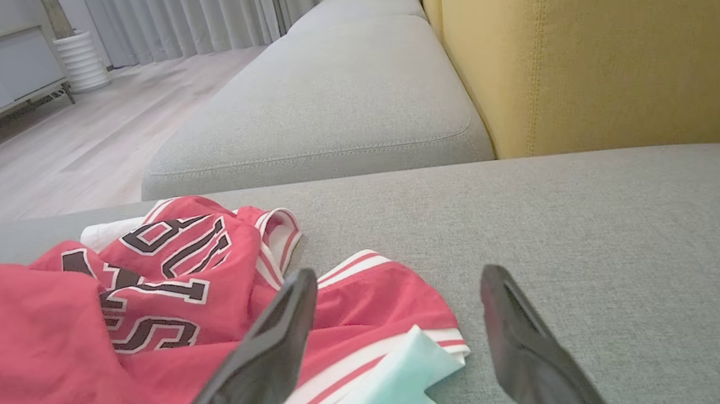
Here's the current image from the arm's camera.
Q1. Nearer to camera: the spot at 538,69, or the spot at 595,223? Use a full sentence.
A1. When the spot at 538,69 and the spot at 595,223 are compared by distance to the camera, the closer is the spot at 595,223.

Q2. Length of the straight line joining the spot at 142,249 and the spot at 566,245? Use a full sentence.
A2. The spot at 142,249 and the spot at 566,245 are 285 millimetres apart.

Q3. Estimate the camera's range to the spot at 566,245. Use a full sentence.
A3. From the lens, the spot at 566,245 is about 270 millimetres away.

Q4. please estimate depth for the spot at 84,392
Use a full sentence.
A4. Measured from the camera, the spot at 84,392 is 198 millimetres away.

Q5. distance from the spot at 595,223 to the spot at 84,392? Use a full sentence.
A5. The direct distance between the spot at 595,223 and the spot at 84,392 works out to 331 millimetres.

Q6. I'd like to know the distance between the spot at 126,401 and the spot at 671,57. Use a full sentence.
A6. The straight-line distance between the spot at 126,401 and the spot at 671,57 is 585 millimetres.

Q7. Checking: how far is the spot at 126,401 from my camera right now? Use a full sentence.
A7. In camera coordinates, the spot at 126,401 has a depth of 186 millimetres.

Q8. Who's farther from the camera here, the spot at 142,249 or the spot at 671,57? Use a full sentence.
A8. Comparing the spot at 142,249 with the spot at 671,57, the object at greater depth is the spot at 671,57.

